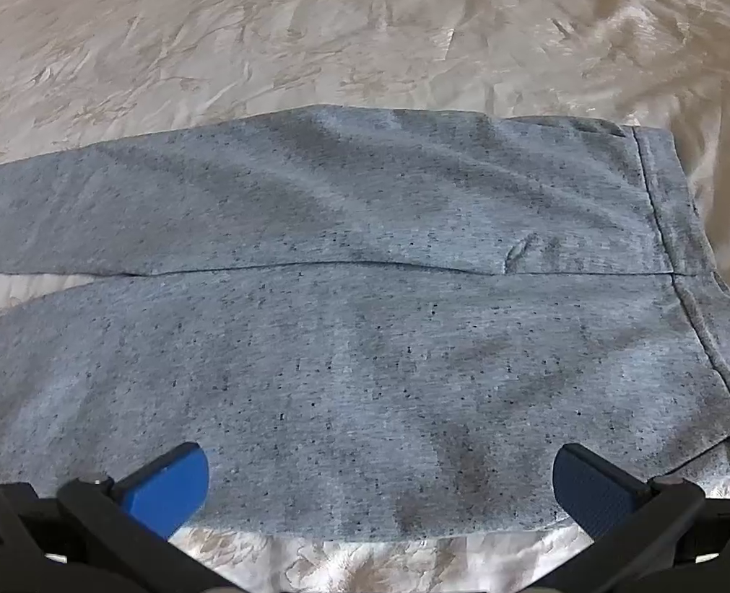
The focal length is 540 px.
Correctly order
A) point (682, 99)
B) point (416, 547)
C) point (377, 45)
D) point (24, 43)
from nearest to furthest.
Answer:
point (416, 547)
point (682, 99)
point (377, 45)
point (24, 43)

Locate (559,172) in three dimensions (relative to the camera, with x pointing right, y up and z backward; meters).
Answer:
(0.159, 0.103, -0.411)

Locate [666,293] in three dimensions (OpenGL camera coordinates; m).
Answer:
(0.218, 0.004, -0.344)

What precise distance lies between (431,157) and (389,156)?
3.6 centimetres

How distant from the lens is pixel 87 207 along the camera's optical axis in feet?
1.535

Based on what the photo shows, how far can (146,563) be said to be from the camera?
0.203 ft

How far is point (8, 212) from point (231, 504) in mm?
432

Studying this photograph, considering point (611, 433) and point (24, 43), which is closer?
point (611, 433)

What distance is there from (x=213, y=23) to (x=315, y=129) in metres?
0.332

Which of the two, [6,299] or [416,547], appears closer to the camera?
[416,547]

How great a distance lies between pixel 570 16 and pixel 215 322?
22.08 inches

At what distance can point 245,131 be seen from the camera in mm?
497

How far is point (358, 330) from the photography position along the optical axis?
354 mm

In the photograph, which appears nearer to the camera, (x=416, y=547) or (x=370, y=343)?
(x=416, y=547)

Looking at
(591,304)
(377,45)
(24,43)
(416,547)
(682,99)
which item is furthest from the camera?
(24,43)

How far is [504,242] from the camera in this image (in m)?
0.381

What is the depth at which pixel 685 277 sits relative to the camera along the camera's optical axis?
0.349 metres

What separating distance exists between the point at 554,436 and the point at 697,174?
27.6 centimetres

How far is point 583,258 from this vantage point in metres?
0.365

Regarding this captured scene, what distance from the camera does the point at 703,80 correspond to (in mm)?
448

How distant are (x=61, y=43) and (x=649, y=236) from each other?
90.2 centimetres

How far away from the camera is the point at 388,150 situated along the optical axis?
446mm

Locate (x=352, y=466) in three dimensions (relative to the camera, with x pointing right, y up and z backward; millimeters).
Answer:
(-8, -99, -302)
